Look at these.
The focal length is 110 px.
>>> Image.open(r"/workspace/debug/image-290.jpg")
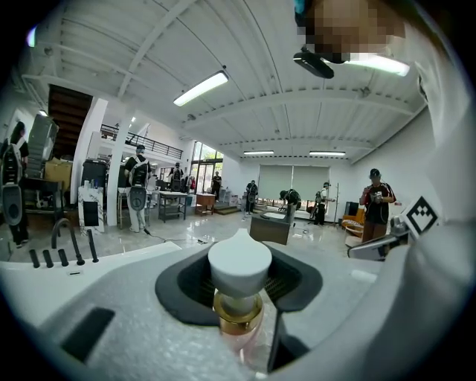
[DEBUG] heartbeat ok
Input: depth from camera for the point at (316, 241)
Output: 2.28 meters
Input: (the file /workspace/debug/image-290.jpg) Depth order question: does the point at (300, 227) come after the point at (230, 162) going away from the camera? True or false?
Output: false
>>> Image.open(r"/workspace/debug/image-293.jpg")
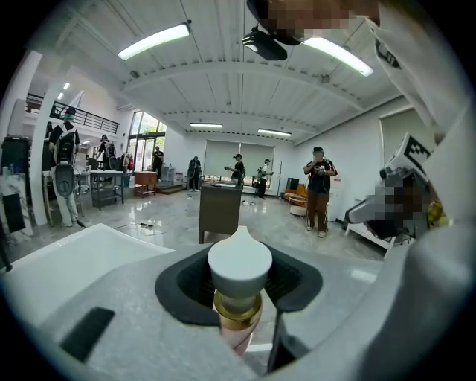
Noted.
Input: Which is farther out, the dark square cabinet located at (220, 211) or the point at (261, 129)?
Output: the point at (261, 129)
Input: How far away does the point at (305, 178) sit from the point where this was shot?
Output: 4.33 meters
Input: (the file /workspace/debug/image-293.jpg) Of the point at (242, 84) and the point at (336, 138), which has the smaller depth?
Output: the point at (242, 84)
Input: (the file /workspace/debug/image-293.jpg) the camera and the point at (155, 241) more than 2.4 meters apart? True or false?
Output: false
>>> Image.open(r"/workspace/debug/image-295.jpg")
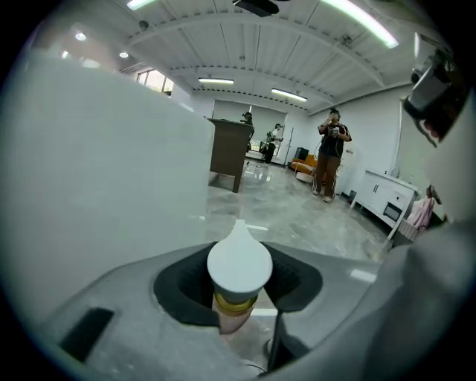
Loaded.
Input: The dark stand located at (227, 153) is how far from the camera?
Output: 1.15 meters
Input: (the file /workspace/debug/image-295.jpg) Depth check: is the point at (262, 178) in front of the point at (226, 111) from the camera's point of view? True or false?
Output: true
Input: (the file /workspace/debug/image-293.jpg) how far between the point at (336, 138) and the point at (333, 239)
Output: 2.97 meters
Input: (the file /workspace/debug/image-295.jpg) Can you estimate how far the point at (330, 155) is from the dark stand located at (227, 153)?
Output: 1.80 meters
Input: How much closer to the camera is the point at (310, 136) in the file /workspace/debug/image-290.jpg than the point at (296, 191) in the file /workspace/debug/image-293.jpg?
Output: 1.77 meters
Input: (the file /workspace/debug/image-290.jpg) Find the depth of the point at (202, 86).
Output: 1.35 meters
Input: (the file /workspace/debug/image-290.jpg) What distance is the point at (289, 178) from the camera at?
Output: 4.77 meters
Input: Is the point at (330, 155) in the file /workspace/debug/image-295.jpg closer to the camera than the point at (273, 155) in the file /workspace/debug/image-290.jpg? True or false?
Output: true
